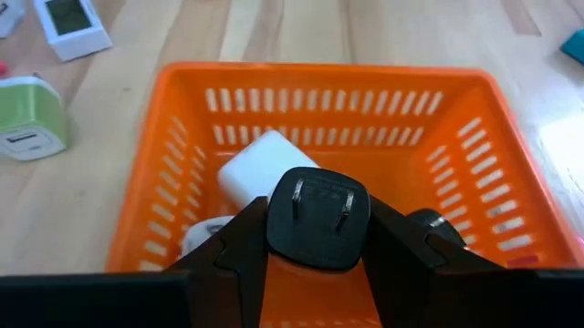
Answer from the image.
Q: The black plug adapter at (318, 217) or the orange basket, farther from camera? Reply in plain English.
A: Comparing how far the black plug adapter at (318, 217) and the orange basket are from the camera, the farther is the orange basket.
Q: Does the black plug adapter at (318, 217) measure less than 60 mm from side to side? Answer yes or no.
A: yes
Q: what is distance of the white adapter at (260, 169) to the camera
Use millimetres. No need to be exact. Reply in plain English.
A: The white adapter at (260, 169) lies at roughly 134 mm from the camera.
